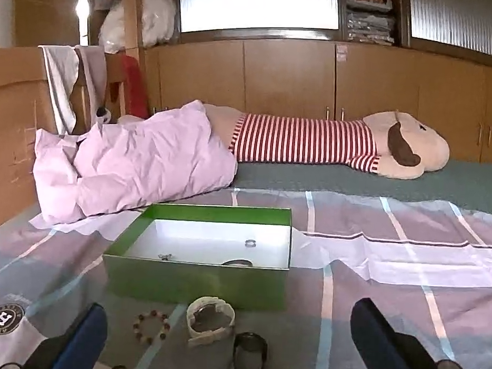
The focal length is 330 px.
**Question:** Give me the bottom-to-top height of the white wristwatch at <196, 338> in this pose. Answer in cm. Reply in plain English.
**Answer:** Its top is 3.2 cm up.

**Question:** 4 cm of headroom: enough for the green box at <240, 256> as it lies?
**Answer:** nope

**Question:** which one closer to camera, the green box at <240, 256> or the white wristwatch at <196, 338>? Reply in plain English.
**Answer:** The white wristwatch is closer.

